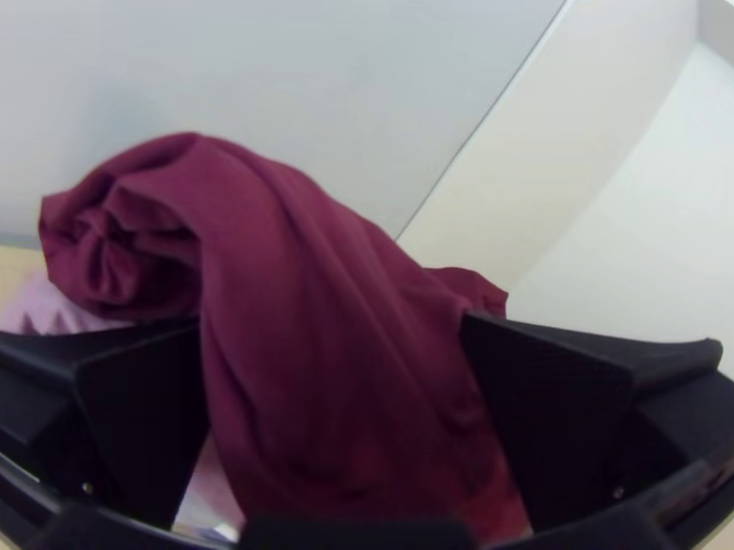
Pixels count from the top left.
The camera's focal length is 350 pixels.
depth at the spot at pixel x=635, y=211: 41.3 inches
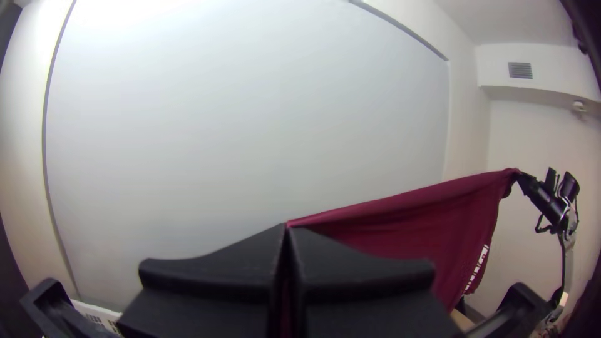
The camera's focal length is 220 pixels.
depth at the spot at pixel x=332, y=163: 17.2 inches
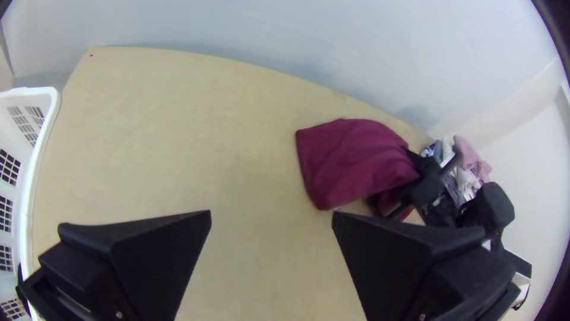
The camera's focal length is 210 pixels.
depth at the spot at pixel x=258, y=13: 11.6 inches
